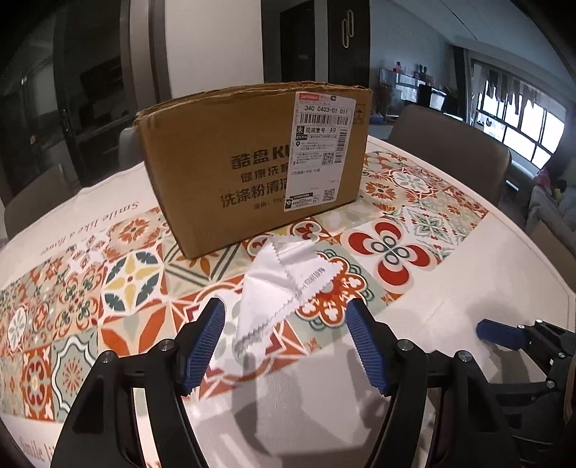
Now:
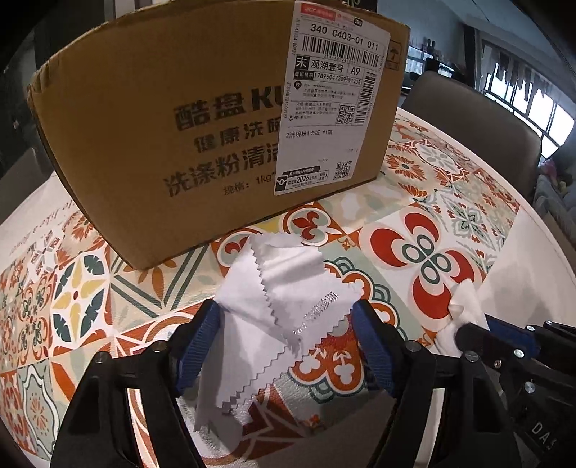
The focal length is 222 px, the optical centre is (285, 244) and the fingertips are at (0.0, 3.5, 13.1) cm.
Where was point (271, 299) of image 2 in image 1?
[284, 271]
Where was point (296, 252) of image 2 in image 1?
[299, 243]
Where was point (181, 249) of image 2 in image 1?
[222, 245]
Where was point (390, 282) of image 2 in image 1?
[361, 263]
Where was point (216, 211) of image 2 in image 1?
[248, 219]
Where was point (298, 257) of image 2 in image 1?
[301, 246]
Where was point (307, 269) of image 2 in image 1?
[306, 254]
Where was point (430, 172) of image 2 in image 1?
[401, 193]
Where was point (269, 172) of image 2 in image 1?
[281, 196]
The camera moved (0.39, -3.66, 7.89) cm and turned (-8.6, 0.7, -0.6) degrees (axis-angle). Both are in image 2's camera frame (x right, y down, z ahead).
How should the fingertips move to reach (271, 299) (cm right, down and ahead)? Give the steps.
In image 1: (284, 271)
Lens distortion: small
Corrected for the turn = (284, 271) rotated by (8.6, -0.7, 0.6) degrees = (281, 238)
Disparity in y = 238 - 299 = -61 px
Pixels from centre = 238 - 244 = -6 px
Depth = (focal length * move down - pixels from centre * move ahead) / disparity = (222 * (-3.66) - (-6) * 7.89) / (-61) = (-812.52 - (-47.34)) / (-61) = -765.18 / (-61) = 12.5 cm
Right of the camera = (x - centre x) * depth / focal length = (271 - 285) * 12.5 / 222 = -0.8 cm
Down from the camera = (y - centre y) * depth / focal length = (299 - 244) * 12.5 / 222 = 3.1 cm
From the fingertips = (right, down, depth) - fingertips = (-0.8, 3.1, 12.5) - (0.0, 3.5, 13.1) = (-0.8, -0.4, -0.6) cm
Is that point where the fingertips would close? yes
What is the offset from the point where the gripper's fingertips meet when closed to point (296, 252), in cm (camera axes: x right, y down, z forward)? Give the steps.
In image 1: (299, 243)
Lens distortion: small
Corrected for the turn = (299, 243) rotated by (8.6, -0.7, 0.6) degrees = (297, 210)
Disparity in y = 210 - 252 = -42 px
Pixels from centre = 210 - 244 = -34 px
Depth = (focal length * move down - pixels from centre * move ahead) / disparity = (222 * (-3.66) - (-34) * 7.89) / (-42) = (-812.52 - (-268.26)) / (-42) = -544.26 / (-42) = 13.0 cm
Right of the camera = (x - centre x) * depth / focal length = (296 - 285) * 13.0 / 222 = 0.6 cm
Down from the camera = (y - centre y) * depth / focal length = (252 - 244) * 13.0 / 222 = 0.5 cm
From the fingertips = (right, down, depth) - fingertips = (0.6, 0.5, 13.0) - (0.0, 3.5, 13.1) = (0.6, -3.0, -0.1) cm
Is that point where the fingertips would close? no
